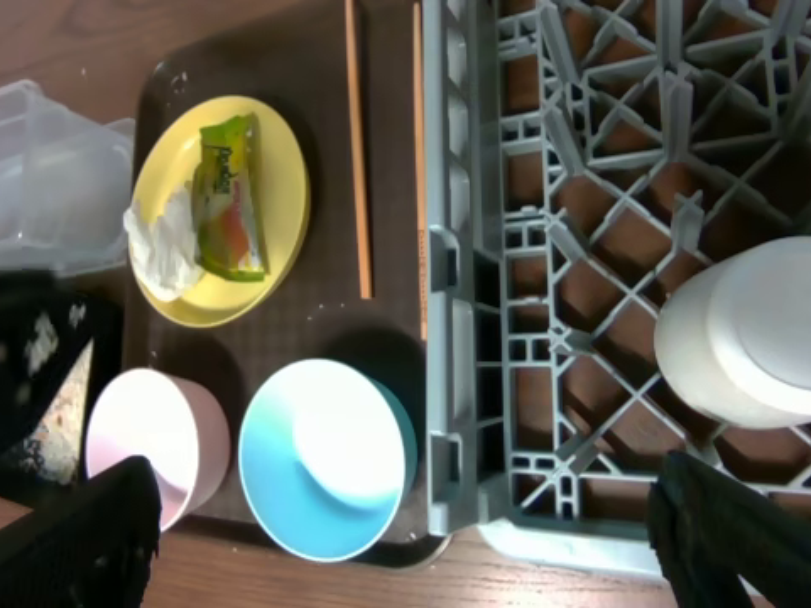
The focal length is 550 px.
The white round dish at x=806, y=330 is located 6 in from the end effector's fingertips.
